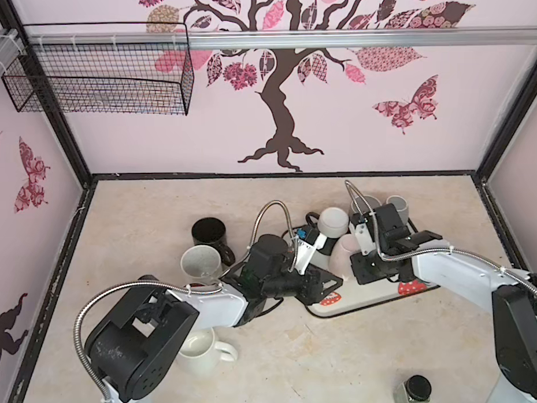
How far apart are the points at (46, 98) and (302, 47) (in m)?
0.627
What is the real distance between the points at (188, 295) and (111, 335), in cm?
10.6
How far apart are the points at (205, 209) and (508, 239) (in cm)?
84.0
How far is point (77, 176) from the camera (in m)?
1.214
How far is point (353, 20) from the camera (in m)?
0.936
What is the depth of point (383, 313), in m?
0.958
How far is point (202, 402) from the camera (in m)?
0.841
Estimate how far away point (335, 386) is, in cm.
86.0
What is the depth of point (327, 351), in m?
0.905
